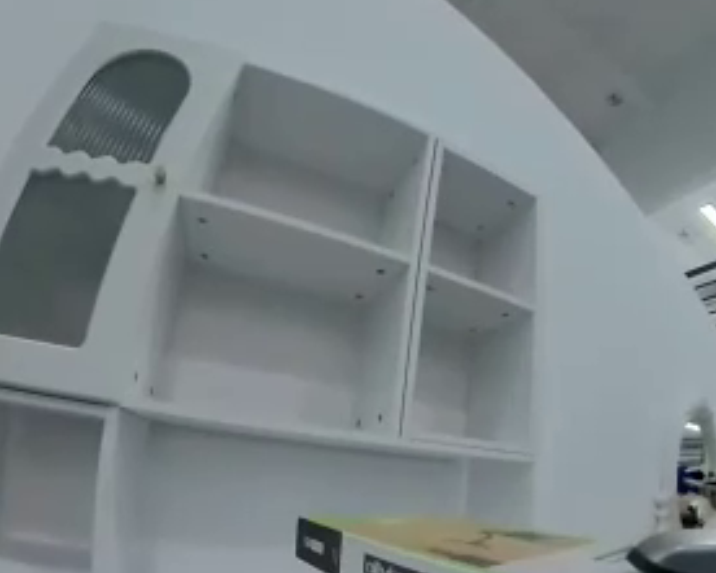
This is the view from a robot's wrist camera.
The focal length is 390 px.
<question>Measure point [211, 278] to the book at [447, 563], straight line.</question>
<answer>Approx. 80.7 cm.</answer>
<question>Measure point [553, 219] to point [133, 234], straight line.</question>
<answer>Approx. 123.2 cm.</answer>
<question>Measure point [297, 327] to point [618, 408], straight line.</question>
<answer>Approx. 108.8 cm.</answer>
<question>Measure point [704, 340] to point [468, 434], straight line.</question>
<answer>Approx. 167.2 cm.</answer>
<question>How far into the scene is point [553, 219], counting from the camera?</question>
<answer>Approx. 130.1 cm.</answer>
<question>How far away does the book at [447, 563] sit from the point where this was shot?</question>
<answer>Approx. 13.3 cm.</answer>
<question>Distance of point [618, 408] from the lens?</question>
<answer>Approx. 110.2 cm.</answer>
